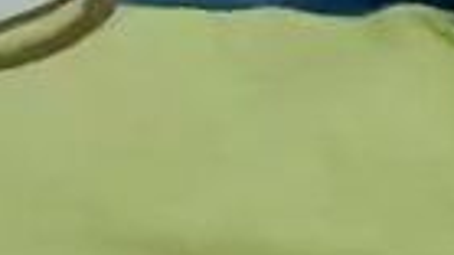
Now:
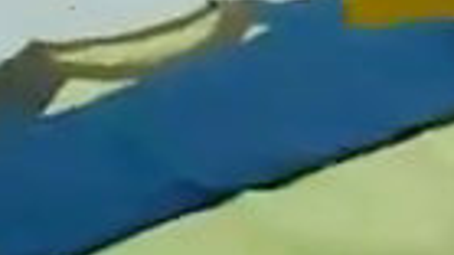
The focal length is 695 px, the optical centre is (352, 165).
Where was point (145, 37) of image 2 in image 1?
[6, 28]
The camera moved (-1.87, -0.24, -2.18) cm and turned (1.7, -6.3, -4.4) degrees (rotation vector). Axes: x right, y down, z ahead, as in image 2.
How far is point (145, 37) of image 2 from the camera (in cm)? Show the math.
Match in image 1: (6, 28)
Lens distortion: too large to triangulate
Depth ~ 37.6 cm
